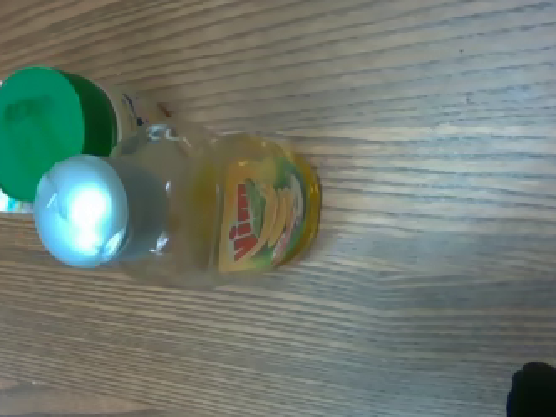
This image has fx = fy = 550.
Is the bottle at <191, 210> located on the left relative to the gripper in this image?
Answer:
Yes.
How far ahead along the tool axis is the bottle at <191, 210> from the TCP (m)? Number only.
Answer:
0.080
